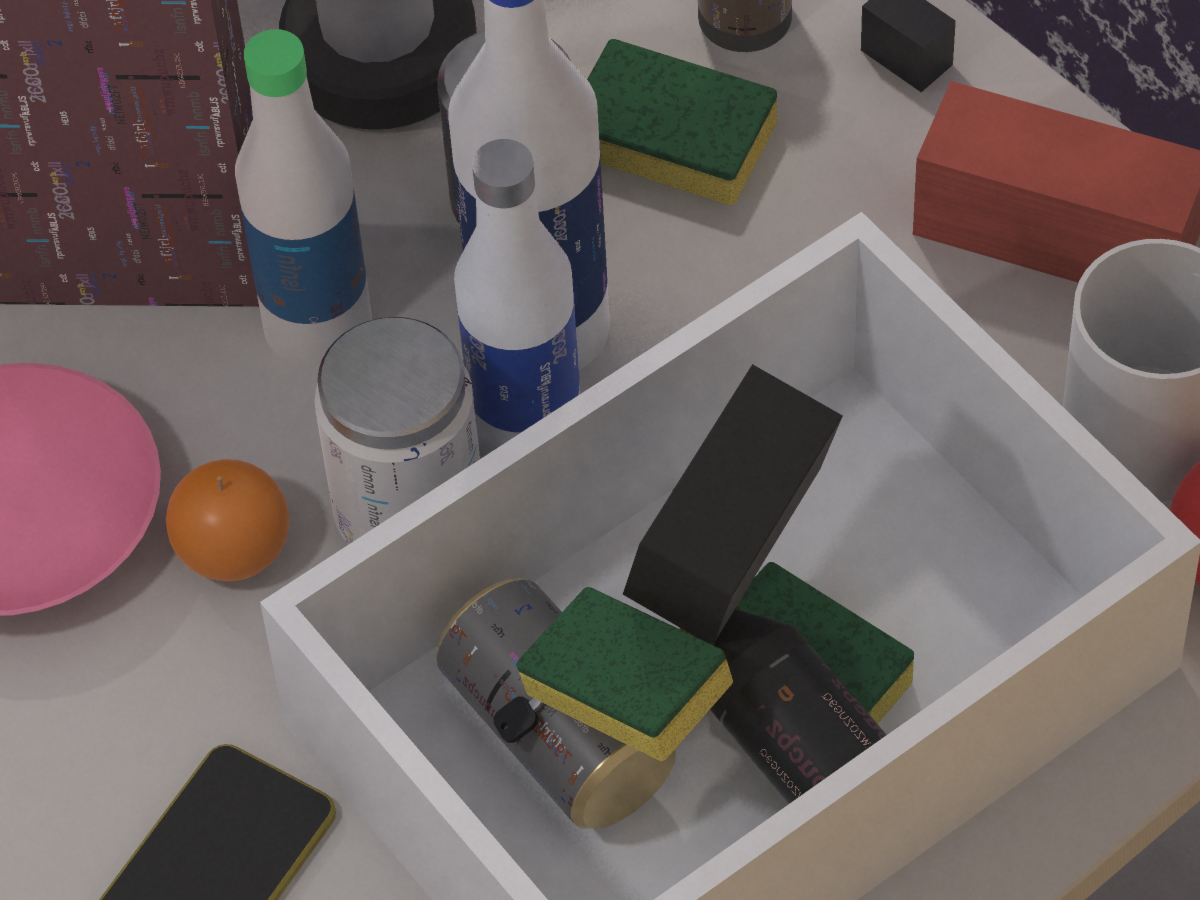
[INFO] measured depth of the sponge at 680,121: 2.18m
[INFO] dist the point at 584,401 to the sponge at 680,121: 0.27m
[INFO] estimated depth of the point at 390,78: 2.20m
[INFO] the block at 908,39 z-depth: 2.20m
[INFO] the bottle at 298,208 to the block at 908,39 dist: 0.39m
[INFO] viewer distance to the point at 151,252: 2.12m
